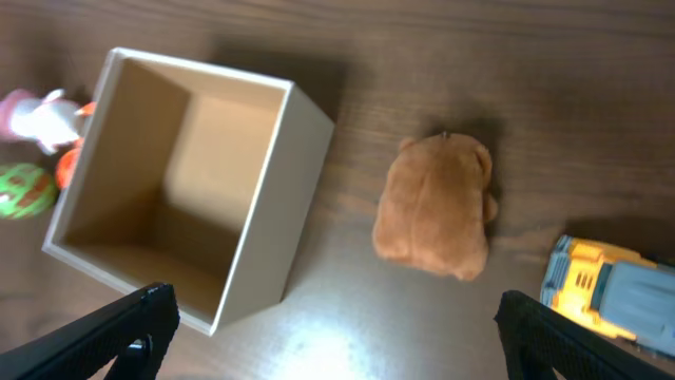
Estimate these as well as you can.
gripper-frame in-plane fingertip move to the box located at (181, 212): Left: 7 inches, down: 4 inches
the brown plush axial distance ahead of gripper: 5 inches
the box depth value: 15 inches
